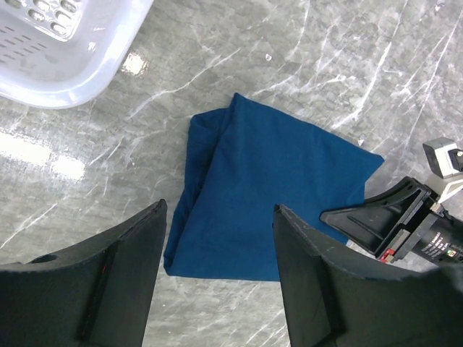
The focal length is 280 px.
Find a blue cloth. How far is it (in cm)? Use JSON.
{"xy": [256, 158], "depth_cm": 32.2}
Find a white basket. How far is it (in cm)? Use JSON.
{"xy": [63, 47], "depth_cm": 22.8}
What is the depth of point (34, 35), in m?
0.21
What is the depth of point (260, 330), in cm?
41.8
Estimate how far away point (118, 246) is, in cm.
8.8
